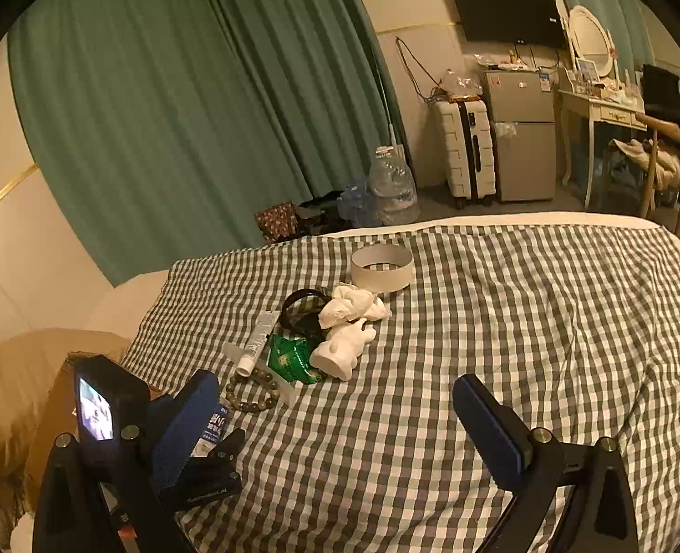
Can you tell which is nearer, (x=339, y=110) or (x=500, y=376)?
(x=500, y=376)

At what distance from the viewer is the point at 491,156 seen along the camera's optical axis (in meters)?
1.255

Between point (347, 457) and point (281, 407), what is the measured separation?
0.326ft

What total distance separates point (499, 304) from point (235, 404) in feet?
1.082

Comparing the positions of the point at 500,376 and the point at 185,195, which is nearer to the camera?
the point at 500,376

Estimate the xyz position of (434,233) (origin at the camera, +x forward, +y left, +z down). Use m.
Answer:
(0.369, -0.130, -0.060)

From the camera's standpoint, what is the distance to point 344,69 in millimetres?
1480

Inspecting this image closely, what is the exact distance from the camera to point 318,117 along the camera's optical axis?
5.763 ft

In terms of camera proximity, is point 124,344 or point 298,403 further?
point 124,344

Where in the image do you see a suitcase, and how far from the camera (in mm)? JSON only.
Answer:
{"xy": [468, 151], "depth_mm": 1283}

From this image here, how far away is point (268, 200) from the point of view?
1.822 meters

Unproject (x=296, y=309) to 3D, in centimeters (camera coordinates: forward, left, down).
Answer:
(38.5, 6.0, 4.5)

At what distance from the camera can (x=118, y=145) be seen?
75.8 centimetres

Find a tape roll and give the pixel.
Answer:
[382, 268]

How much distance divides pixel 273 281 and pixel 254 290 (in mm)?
34

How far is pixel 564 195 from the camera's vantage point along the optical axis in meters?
1.309

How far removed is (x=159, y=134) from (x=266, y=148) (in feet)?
3.048

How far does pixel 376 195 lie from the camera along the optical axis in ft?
4.874

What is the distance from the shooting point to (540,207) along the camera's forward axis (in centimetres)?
130.6
